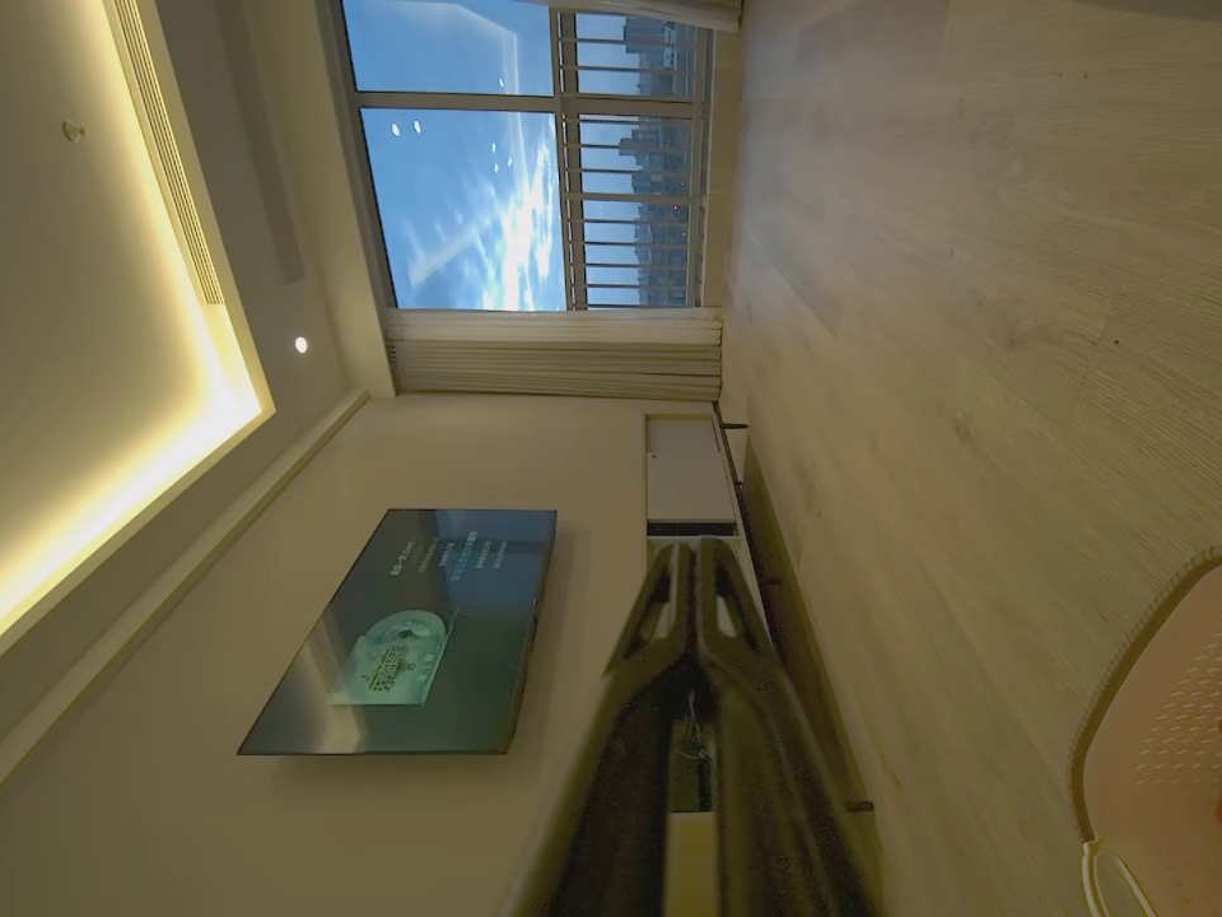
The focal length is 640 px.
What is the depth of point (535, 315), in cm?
412.3
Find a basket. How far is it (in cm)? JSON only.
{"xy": [1174, 662], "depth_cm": 46.0}
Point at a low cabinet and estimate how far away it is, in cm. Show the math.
Position in the image: (685, 473)
Edges: (647, 504), (740, 504)
Span in pixels = 740 − 647 = 93 px
True span ≈ 33.9 cm
Distance = focal length × true span ÷ span in pixels = 640 × 33.9 ÷ 93 = 233.3 cm
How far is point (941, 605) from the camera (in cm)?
109.7
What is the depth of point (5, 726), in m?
1.924
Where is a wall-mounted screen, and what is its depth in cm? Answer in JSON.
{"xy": [410, 631], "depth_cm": 211.1}
